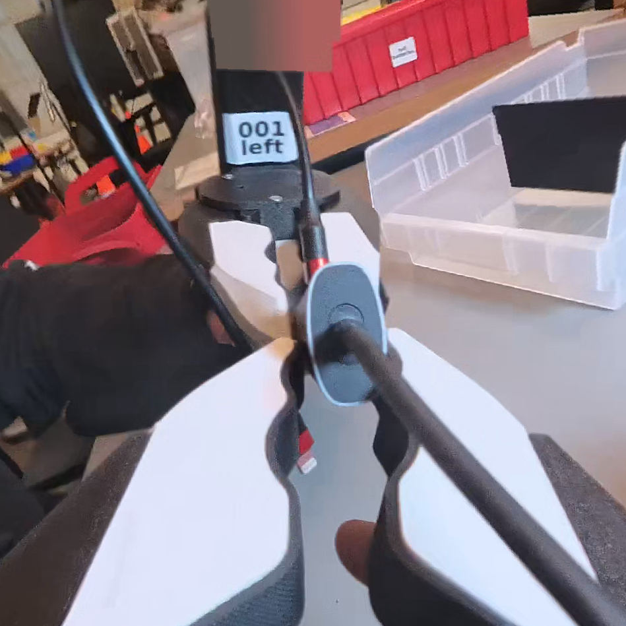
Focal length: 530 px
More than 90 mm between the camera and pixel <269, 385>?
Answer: Yes.
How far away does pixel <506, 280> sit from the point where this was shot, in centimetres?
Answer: Around 37.1 cm.
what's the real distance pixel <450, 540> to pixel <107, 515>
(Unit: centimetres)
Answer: I get 5.0 cm.
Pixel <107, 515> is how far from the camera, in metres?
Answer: It's 0.077 m away.
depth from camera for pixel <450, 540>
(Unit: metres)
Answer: It's about 0.070 m away.
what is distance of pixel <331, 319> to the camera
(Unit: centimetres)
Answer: I'd say 11.8 cm.
